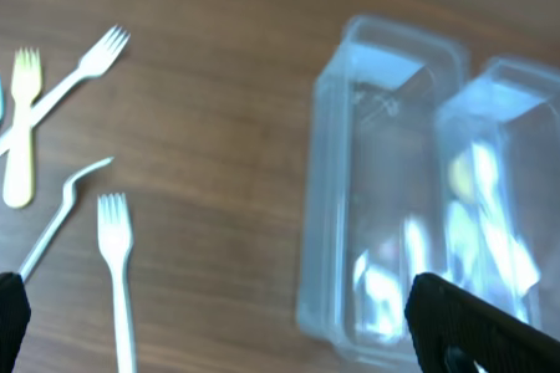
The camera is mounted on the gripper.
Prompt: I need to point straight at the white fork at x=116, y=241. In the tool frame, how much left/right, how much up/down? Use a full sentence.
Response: The sideways and vertical offset from the gripper's axis to the white fork at x=116, y=241 is 9.5 centimetres to the left and 16.4 centimetres down.

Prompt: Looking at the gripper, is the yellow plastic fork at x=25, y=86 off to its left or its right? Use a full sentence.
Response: Aligning the TCP with the yellow plastic fork at x=25, y=86 requires a shift to the left.

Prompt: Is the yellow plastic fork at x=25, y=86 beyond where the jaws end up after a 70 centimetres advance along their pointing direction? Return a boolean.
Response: false

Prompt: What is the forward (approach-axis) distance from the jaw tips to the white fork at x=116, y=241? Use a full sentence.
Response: The forward distance from the fingertips along the gripper's pointing direction to the white fork at x=116, y=241 is 22.2 centimetres.

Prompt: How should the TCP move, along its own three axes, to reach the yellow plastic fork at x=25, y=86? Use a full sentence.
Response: In the end effector's own frame, reaching the yellow plastic fork at x=25, y=86 takes a move of 19.6 centimetres to the left, 4.8 centimetres down and 31.9 centimetres forward.

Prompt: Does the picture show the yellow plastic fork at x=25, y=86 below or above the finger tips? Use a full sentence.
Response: In the picture, the yellow plastic fork at x=25, y=86 is above the finger tips.

